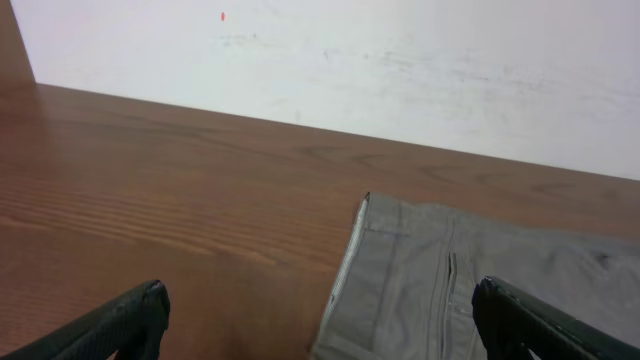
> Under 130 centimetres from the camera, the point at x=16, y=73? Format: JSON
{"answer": true}
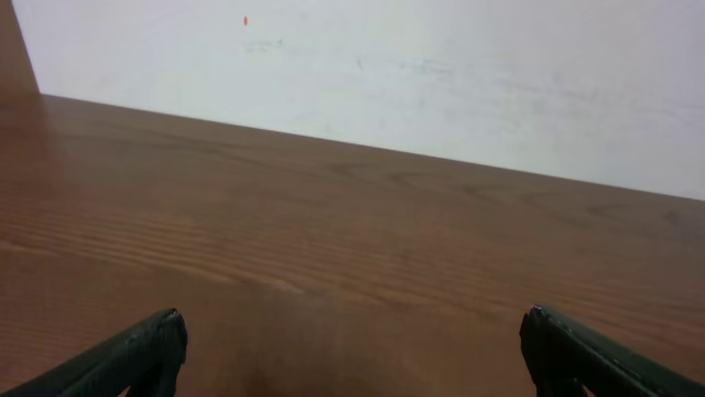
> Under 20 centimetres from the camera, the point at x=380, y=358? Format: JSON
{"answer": false}
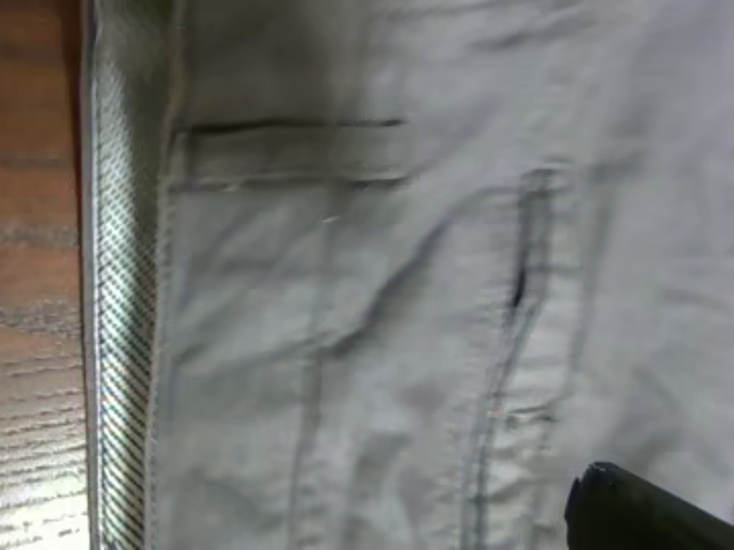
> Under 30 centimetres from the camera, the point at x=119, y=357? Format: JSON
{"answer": true}
